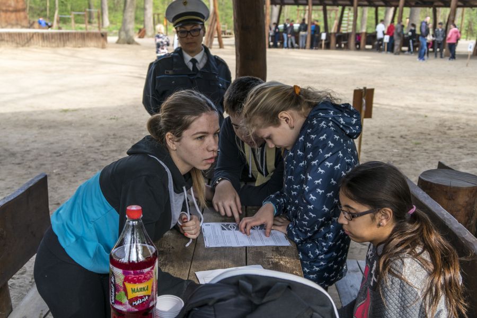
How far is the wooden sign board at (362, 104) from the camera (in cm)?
462.5
